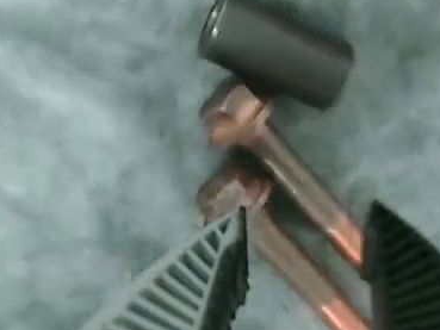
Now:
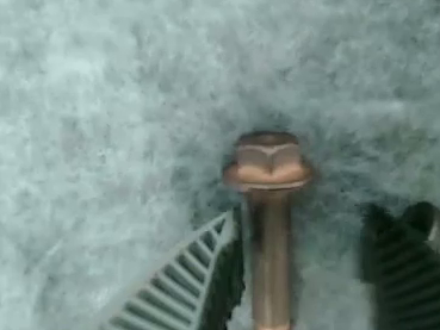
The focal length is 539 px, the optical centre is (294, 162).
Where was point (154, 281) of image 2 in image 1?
on the gripper
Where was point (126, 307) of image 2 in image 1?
on the gripper
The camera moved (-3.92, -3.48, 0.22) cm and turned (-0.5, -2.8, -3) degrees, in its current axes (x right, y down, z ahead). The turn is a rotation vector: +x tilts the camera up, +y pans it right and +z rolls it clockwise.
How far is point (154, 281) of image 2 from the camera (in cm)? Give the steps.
In image 1: it moves with the camera, so can't triangulate
Depth ≈ 10.2 cm
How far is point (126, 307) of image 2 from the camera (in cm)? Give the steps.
In image 1: it moves with the camera, so can't triangulate
Depth ≈ 9.6 cm
